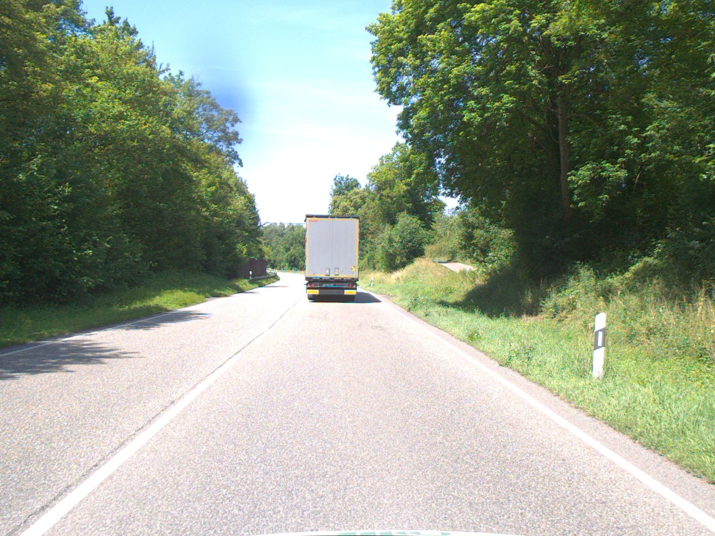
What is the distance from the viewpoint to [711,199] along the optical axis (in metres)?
16.0

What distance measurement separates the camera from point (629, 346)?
47.1ft

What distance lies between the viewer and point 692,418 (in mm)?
6702

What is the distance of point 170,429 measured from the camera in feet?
22.7

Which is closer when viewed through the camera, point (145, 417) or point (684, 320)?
point (145, 417)

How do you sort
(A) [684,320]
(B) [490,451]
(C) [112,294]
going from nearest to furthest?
(B) [490,451] → (A) [684,320] → (C) [112,294]

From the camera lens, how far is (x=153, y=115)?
3974 cm

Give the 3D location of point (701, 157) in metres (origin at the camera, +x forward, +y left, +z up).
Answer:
(13.10, -6.25, 1.92)

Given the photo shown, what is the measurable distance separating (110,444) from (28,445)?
2.37ft

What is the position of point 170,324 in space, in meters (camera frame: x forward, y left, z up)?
(20.54, 5.31, -1.52)

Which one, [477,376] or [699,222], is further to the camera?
[699,222]

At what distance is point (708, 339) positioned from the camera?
39.5 ft

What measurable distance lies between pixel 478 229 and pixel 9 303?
25129 mm

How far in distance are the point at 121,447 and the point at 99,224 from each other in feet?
94.1

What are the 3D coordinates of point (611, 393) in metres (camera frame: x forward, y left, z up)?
(8.18, -2.88, -1.35)

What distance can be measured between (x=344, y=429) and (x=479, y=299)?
23.7m

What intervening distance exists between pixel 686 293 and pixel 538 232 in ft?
31.3

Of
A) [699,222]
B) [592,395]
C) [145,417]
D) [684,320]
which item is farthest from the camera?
[699,222]

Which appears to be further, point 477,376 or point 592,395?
point 477,376

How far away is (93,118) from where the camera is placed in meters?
31.0

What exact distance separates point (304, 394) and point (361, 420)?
5.45 feet

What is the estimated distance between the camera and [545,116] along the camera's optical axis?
25.1 metres

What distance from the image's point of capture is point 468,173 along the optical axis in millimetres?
26155
